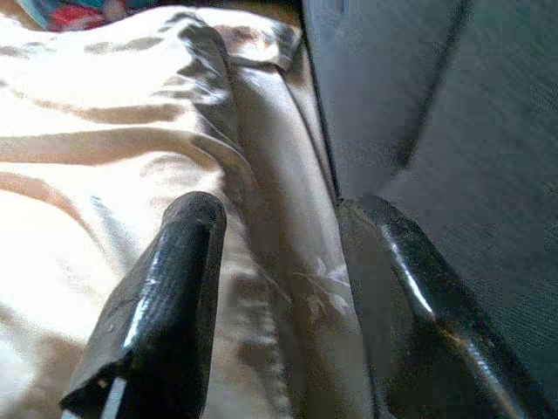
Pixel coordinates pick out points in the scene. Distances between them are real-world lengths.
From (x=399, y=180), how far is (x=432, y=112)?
0.058 m

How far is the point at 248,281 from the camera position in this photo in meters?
0.252

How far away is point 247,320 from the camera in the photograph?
0.761 ft

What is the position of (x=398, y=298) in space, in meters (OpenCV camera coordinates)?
(0.022, 0.018, 0.066)

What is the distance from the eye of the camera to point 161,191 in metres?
0.286

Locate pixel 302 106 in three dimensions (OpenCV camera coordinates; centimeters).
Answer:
(4.2, -15.9, 58.8)

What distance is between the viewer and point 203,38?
49.6 centimetres

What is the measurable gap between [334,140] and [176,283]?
1.325 feet

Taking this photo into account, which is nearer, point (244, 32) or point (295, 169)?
point (295, 169)

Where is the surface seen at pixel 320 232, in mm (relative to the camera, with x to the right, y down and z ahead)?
(51, 36, 426)

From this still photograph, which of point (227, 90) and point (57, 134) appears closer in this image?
point (57, 134)

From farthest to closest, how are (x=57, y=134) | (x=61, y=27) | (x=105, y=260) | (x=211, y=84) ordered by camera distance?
(x=61, y=27) → (x=211, y=84) → (x=57, y=134) → (x=105, y=260)

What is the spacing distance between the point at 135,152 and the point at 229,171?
8.7 centimetres

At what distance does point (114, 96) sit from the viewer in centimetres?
39.0

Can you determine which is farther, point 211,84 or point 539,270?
point 211,84

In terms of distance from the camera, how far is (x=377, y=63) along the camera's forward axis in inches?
10.78

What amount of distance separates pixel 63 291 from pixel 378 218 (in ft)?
0.738

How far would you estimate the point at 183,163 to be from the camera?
0.312 meters

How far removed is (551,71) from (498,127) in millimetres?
28

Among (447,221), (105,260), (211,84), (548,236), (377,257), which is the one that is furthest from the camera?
(211,84)

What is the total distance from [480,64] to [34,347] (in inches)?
10.72

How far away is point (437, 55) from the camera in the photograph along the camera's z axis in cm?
18.6

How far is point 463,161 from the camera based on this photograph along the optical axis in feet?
0.522
